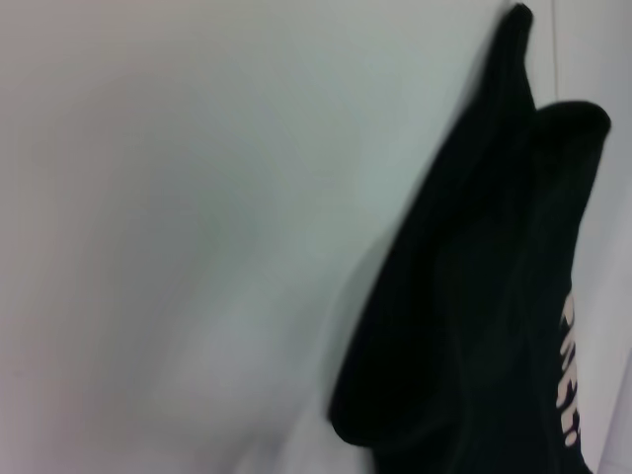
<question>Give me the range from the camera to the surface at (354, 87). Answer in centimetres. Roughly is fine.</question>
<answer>19 centimetres</answer>
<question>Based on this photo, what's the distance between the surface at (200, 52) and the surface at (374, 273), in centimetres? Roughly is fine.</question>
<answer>11 centimetres</answer>
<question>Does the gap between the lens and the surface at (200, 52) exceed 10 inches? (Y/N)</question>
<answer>N</answer>
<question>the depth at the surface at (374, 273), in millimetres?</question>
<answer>219 millimetres</answer>
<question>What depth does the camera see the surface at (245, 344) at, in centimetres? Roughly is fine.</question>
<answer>16 centimetres</answer>
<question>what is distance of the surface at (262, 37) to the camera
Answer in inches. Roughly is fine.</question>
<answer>6 inches</answer>
